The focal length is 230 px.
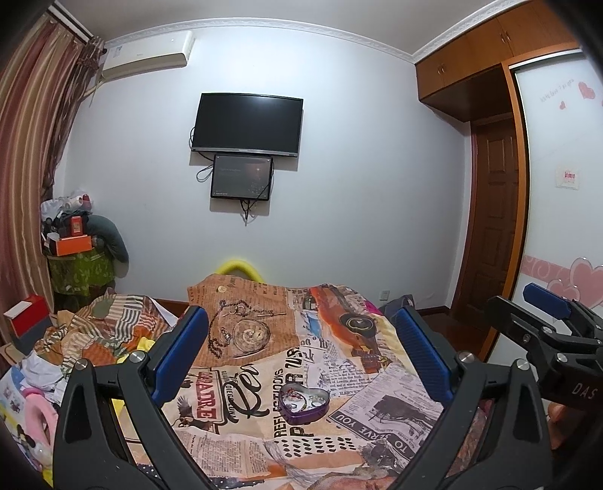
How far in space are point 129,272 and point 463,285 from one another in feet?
9.86

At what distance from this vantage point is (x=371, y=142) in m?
1.63

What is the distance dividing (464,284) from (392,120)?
1.68 metres

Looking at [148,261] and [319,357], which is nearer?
[319,357]

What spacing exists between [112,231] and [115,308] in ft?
2.23

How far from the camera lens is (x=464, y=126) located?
1.77 m

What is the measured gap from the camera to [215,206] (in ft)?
4.96

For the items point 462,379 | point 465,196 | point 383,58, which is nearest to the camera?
point 462,379

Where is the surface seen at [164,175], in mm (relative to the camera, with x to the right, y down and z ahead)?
(-981, -477, 1392)

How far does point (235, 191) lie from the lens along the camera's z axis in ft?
4.76

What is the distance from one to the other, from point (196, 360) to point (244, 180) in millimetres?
1147

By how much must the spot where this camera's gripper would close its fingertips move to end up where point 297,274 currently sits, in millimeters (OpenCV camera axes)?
(-35, 204, 1585)

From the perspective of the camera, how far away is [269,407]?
14.77 inches

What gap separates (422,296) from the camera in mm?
2017

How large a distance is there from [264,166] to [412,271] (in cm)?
153.9

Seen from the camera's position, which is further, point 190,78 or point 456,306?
point 456,306

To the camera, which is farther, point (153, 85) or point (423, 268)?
point (423, 268)

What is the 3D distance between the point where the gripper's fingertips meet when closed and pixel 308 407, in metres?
0.36

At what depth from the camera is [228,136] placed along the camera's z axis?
1.38 metres

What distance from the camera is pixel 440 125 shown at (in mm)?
1726

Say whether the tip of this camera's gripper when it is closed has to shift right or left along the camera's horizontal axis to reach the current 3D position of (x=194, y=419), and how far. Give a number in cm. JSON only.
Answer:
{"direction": "left", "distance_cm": 19.5}

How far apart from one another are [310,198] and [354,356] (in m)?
1.17

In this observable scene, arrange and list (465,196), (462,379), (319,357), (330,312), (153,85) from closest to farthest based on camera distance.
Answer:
1. (462,379)
2. (319,357)
3. (330,312)
4. (153,85)
5. (465,196)

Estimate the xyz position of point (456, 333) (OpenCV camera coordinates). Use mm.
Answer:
(1419, 827, 1660)

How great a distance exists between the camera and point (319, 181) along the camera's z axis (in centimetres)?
161.6

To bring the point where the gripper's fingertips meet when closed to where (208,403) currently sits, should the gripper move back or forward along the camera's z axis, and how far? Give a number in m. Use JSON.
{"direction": "forward", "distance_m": 0.221}

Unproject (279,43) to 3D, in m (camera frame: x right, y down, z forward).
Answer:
(-0.180, -1.597, 1.341)
